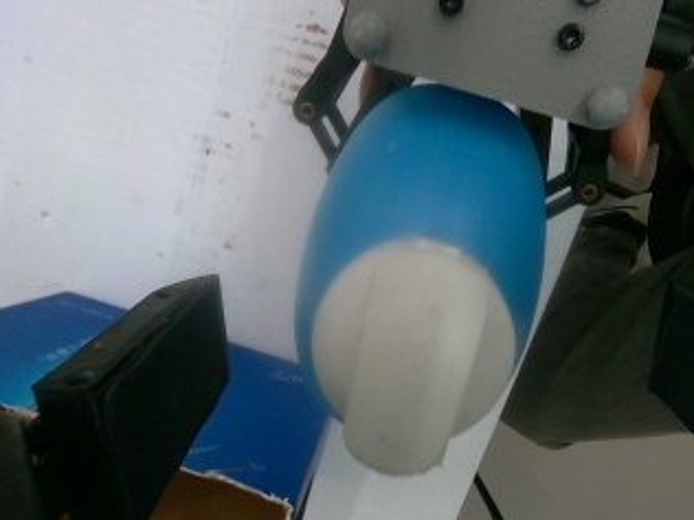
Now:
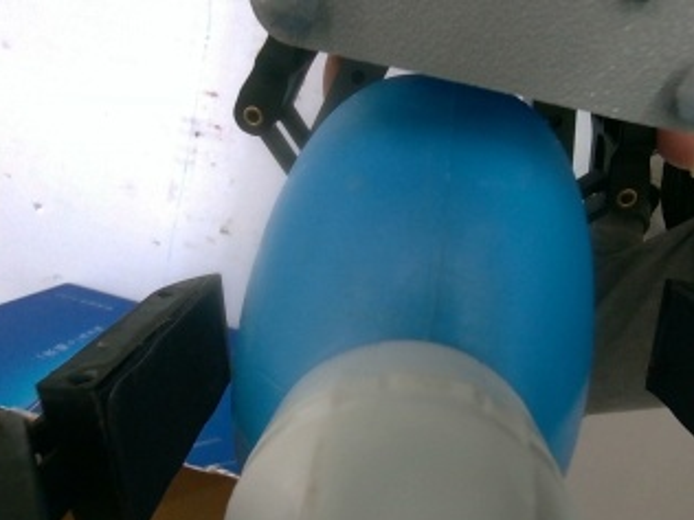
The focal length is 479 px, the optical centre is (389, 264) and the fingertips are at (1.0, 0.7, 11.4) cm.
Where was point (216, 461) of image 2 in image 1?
[215, 467]
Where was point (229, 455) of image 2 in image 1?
[228, 461]
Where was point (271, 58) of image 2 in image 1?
[328, 67]
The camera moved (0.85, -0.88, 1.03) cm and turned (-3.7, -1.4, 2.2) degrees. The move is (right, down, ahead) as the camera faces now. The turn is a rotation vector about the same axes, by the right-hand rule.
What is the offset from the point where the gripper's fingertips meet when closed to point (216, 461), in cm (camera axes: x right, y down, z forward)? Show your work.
In image 1: (215, 467)
Lens distortion: small
With the camera's turn undone = (215, 467) rotated by (3.7, 1.4, -2.2) degrees = (239, 436)
Shift in y = 436 − 461 = -25 px
Pixels from centre = 436 − 264 = 172 px
Depth = (focal length × move down − pixels from centre × move ahead) ÷ shift = (479 × (-0.88) − 172 × 1.03) ÷ (-25) = (-421.52 − 177.16) ÷ (-25) = -598.68 ÷ (-25) = 23.9 cm
Right of the camera = (x − centre x) × depth ÷ focal length = (216 − 389) × 23.9 ÷ 479 = -8.6 cm
Down from the camera = (y − centre y) × depth ÷ focal length = (461 − 264) × 23.9 ÷ 479 = 9.8 cm
Offset = (right, down, depth) − fingertips = (-8.6, 9.8, 23.9) − (1.0, 0.7, 11.4) = (-9.6, 9.1, 12.5) cm
Is that point where the fingertips would close? no
